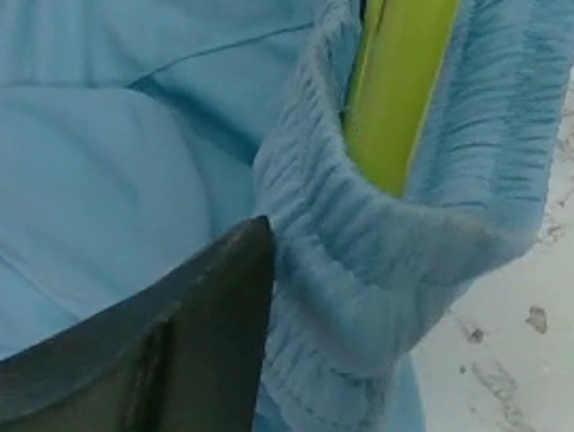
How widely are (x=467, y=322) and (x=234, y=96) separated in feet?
0.41

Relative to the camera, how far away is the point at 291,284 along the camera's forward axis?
0.15 metres

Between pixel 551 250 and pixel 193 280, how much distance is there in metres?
0.23

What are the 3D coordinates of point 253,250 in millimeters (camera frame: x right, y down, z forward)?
(-5, 5, 133)

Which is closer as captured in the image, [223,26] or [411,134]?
[411,134]

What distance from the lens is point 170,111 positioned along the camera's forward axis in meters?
0.32

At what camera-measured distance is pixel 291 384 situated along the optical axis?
0.16 m

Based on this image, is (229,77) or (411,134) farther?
(229,77)

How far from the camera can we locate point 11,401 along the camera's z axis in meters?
0.08

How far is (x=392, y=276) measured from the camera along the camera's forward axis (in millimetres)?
140

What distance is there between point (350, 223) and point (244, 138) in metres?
0.18

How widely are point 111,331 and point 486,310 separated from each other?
0.24m

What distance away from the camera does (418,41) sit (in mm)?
127

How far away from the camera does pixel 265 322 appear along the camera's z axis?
0.14 m

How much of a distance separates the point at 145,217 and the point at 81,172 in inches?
1.16

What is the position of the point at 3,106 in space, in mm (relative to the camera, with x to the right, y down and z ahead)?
(-106, -42, 335)

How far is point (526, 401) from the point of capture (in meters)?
0.32

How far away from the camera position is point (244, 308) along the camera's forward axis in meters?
0.13

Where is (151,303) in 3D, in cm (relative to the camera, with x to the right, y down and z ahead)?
(-1.6, 1.0, 10.8)

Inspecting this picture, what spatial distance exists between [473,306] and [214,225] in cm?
10.4
